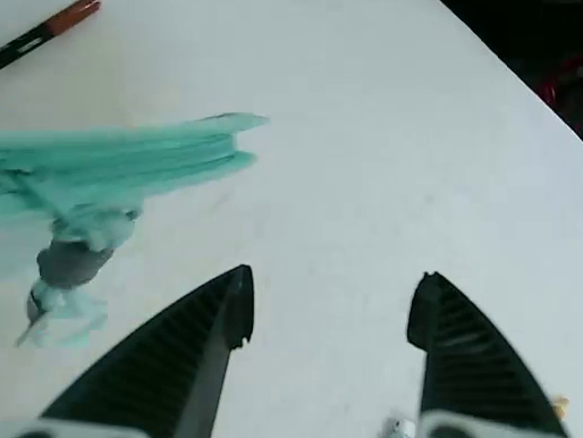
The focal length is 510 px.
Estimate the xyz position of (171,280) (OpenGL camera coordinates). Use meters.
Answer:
(-0.076, -0.039, -0.323)

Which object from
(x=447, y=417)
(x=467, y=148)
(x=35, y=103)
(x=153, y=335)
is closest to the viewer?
(x=447, y=417)

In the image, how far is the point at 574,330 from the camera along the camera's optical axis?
16.24 inches

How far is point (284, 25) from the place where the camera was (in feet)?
1.250

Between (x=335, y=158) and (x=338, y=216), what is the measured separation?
0.142ft

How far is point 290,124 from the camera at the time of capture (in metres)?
0.369

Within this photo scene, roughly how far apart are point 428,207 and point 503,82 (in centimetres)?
14.0

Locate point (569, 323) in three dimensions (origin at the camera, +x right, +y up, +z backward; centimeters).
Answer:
(22.0, -8.3, -41.2)

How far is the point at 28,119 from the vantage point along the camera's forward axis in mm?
315

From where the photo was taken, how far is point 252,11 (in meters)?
0.375

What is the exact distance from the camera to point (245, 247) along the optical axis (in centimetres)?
34.1

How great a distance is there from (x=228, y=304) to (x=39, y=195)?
0.056m

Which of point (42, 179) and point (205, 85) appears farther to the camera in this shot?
point (205, 85)

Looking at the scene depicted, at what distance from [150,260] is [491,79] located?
1.041 ft

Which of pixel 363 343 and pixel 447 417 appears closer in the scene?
pixel 447 417

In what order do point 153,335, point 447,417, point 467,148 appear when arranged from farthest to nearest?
point 467,148 → point 153,335 → point 447,417

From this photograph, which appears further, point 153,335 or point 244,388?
point 244,388

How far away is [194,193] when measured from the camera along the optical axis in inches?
13.31

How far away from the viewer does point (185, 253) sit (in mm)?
328

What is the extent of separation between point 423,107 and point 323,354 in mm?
207

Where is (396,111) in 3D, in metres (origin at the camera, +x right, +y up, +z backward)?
(0.082, 0.084, -0.398)

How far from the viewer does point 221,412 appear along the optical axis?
319 mm

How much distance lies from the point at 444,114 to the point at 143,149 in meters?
0.325
